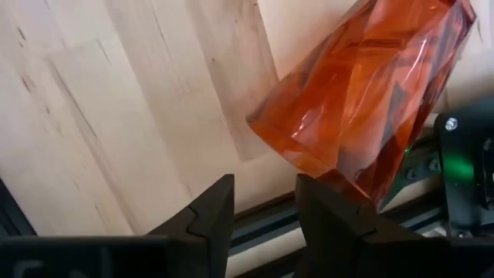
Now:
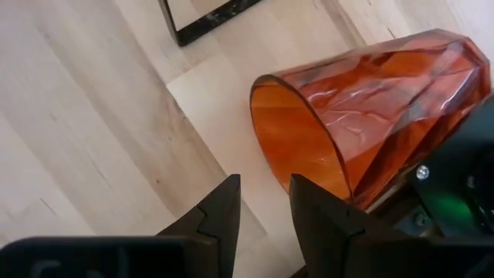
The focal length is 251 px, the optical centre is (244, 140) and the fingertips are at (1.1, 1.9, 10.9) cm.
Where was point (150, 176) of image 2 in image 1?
[208, 53]
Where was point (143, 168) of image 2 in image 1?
[204, 44]
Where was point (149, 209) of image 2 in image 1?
[197, 84]
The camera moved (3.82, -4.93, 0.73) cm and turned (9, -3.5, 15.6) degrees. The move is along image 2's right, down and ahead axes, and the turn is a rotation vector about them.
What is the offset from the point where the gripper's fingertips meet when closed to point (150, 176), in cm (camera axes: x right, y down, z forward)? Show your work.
In image 1: (208, 53)
Lens distortion: small
Without the rotation = (208, 53) rotated by (-9, 3.5, -15.6) degrees = (209, 105)
Shift in y = 105 - 176 = -71 px
Pixels from centre = 105 - 140 = -35 px
Depth = (focal length * move down - pixels from centre * move ahead) / shift = (251 * (-4.93) - (-35) * 0.73) / (-71) = (-1237.43 - (-25.55)) / (-71) = -1211.88 / (-71) = 17.1 cm
Right of the camera = (x - centre x) * depth / focal length = (150 - 244) * 17.1 / 251 = -6.4 cm
Down from the camera = (y - centre y) * depth / focal length = (176 - 140) * 17.1 / 251 = 2.5 cm
From the fingertips = (right, down, depth) - fingertips = (-6.4, 2.5, 17.1) - (1.1, 1.9, 10.9) = (-7.5, 0.6, 6.2) cm
Between the fingers? no
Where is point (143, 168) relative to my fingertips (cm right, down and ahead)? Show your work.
In image 1: (204, 44)
Lens distortion: small
Without the rotation = (204, 44) rotated by (-9, 3.5, -15.6) degrees = (203, 99)
Shift in y = 99 - 168 = -69 px
Pixels from centre = 99 - 140 = -41 px
Depth = (focal length * move down - pixels from centre * move ahead) / shift = (251 * (-4.93) - (-41) * 0.73) / (-69) = (-1237.43 - (-29.93)) / (-69) = -1207.5 / (-69) = 17.5 cm
Right of the camera = (x - centre x) * depth / focal length = (143 - 244) * 17.5 / 251 = -7.0 cm
Down from the camera = (y - centre y) * depth / focal length = (168 - 140) * 17.5 / 251 = 2.0 cm
From the fingertips = (right, down, depth) - fingertips = (-7.0, 2.0, 17.5) - (1.1, 1.9, 10.9) = (-8.1, 0.1, 6.6) cm
Between the fingers? no
